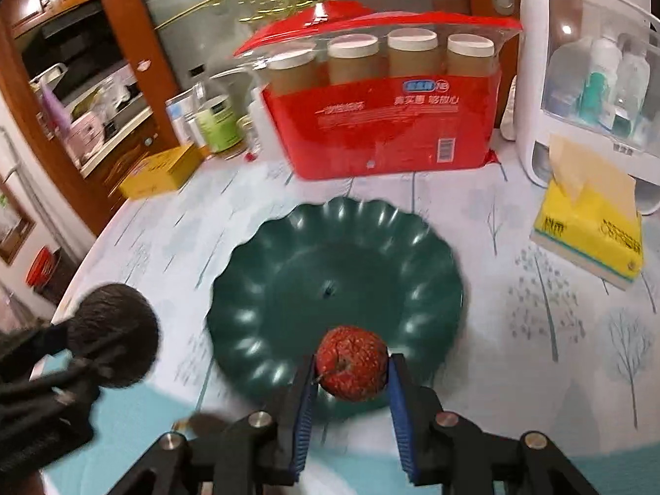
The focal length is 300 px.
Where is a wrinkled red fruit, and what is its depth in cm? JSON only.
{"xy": [351, 363], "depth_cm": 10.7}
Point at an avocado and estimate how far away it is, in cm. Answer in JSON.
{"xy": [112, 334], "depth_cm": 11.3}
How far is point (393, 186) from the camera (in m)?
0.378
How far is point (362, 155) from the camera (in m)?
0.364
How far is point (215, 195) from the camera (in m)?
0.444
